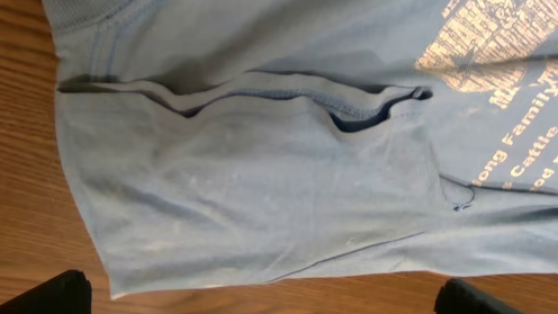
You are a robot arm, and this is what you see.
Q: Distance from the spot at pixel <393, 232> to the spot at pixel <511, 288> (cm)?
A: 13.3 centimetres
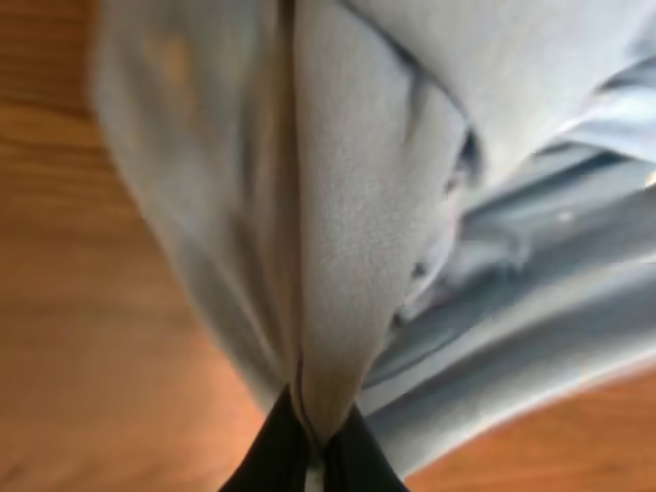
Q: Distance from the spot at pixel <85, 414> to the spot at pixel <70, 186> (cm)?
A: 10.4 centimetres
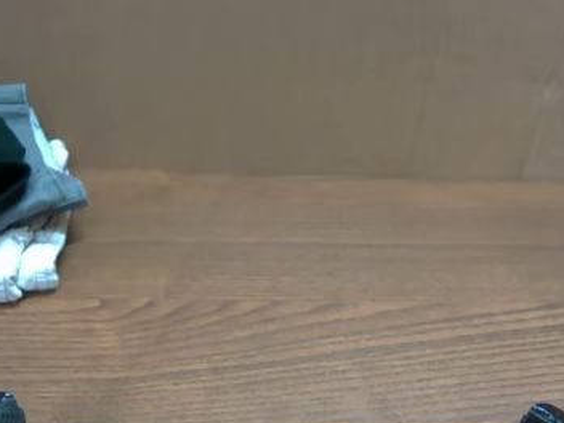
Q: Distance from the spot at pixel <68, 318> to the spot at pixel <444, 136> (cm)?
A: 45.5 centimetres
